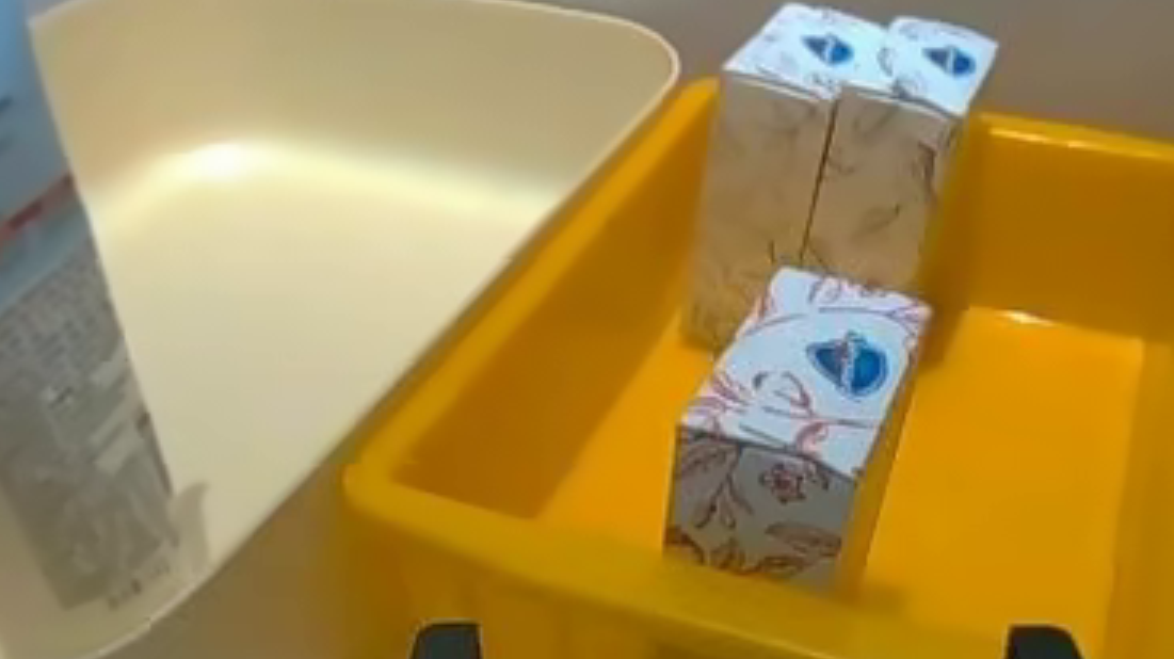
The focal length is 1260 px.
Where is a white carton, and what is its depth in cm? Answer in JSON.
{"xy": [785, 436], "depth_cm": 23.0}
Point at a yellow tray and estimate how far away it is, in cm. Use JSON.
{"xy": [1057, 459], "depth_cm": 38.5}
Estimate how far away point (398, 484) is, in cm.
26.9
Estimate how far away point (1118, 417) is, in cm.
39.9
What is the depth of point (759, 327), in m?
0.256
